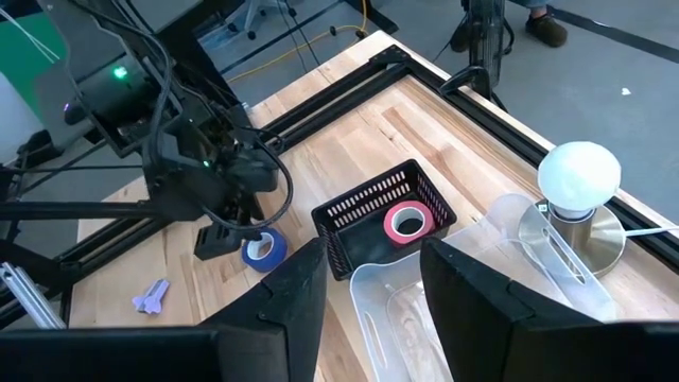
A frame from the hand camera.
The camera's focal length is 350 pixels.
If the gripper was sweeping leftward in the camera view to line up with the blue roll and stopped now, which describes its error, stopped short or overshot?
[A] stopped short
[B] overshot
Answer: [A]
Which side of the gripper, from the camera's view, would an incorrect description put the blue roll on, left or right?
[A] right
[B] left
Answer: [A]
